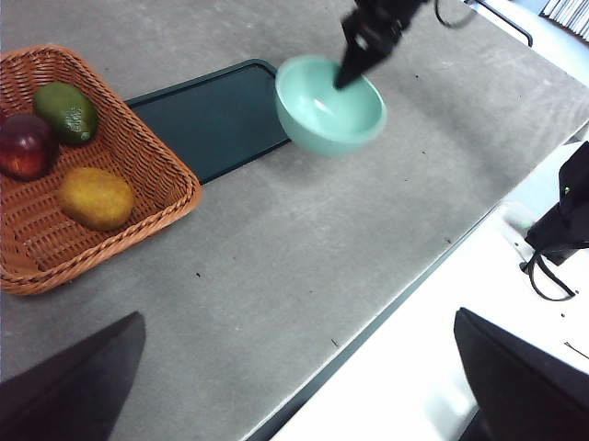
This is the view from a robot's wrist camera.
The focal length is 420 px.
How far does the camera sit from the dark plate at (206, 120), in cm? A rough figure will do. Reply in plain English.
Looking through the camera, the dark plate at (206, 120) is about 57 cm away.
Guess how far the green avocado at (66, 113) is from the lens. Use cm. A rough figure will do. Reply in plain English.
The green avocado at (66, 113) lies at roughly 45 cm from the camera.
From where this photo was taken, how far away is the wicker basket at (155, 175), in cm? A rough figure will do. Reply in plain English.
Relative to the camera, the wicker basket at (155, 175) sits at a depth of 45 cm.
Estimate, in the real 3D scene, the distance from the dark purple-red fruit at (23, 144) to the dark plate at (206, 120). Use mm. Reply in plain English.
Straight-line distance, the dark purple-red fruit at (23, 144) to the dark plate at (206, 120): 222 mm.
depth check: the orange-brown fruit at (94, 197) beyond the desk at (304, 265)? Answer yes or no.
no
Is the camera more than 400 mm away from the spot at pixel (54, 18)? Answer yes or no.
yes
